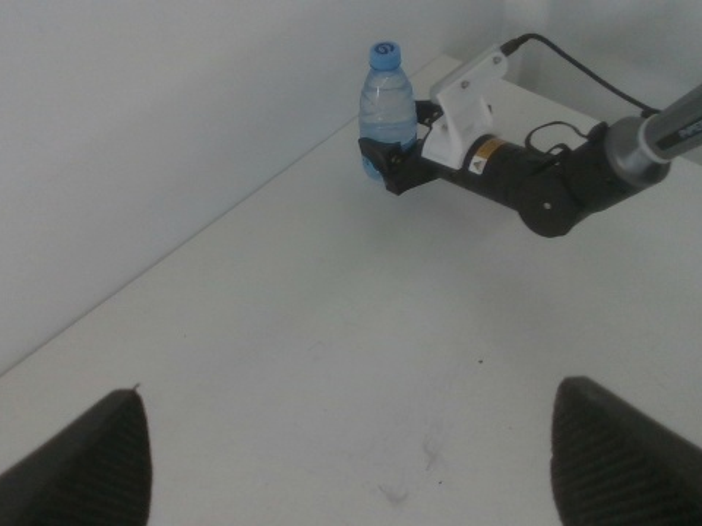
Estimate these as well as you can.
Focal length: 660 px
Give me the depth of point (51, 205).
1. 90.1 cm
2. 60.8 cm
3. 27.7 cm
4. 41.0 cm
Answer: 2
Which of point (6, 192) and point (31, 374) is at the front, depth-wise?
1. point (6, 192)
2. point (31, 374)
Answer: 1
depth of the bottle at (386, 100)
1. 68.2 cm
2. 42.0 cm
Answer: 1
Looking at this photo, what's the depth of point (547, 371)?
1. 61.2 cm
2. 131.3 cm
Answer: 1
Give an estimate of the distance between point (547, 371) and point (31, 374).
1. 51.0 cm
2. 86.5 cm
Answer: 1
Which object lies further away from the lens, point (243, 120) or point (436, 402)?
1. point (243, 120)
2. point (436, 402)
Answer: 1
